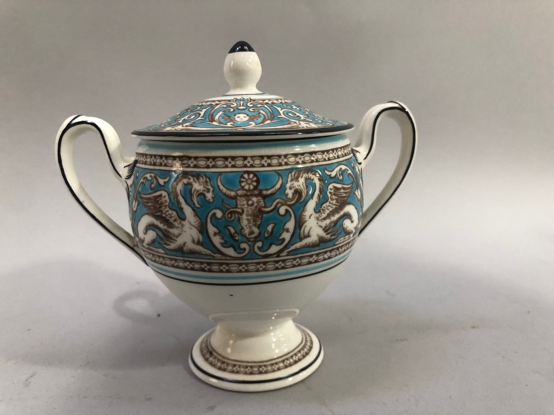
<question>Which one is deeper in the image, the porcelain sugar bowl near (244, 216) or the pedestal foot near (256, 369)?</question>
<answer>I'd go with the pedestal foot.</answer>
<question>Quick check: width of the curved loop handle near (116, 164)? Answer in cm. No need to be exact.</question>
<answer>Somewhere near 3 cm.</answer>
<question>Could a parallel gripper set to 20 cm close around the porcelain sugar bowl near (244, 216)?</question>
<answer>Yes.</answer>
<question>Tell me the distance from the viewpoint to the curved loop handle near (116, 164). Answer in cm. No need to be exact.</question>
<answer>About 28 cm from the camera.</answer>
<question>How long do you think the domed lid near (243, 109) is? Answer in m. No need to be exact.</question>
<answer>Somewhere around 0.08 m.</answer>
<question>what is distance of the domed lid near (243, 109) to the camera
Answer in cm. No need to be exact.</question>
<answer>27 cm from the camera.</answer>
